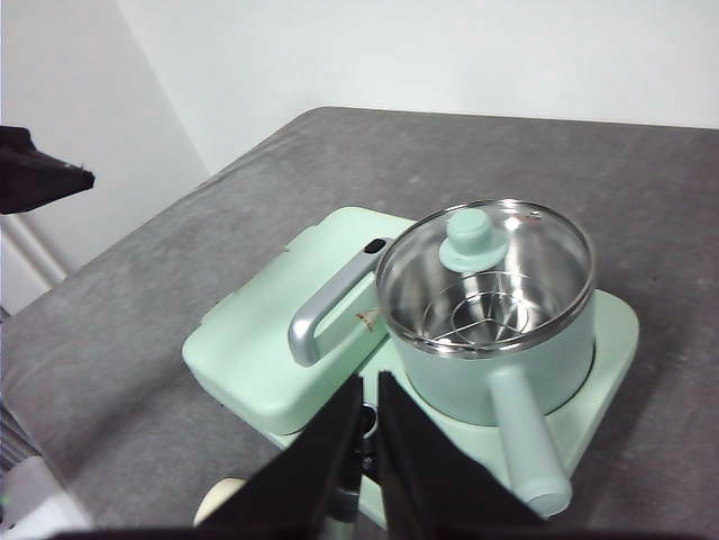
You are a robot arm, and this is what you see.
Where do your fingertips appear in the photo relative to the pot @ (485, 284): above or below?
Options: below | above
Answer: below
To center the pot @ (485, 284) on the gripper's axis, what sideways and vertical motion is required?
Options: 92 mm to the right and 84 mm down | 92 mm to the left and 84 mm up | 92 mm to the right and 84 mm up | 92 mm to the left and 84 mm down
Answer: 92 mm to the right and 84 mm down
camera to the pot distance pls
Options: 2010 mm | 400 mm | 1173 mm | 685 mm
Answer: 400 mm
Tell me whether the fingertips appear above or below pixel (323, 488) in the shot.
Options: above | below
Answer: above
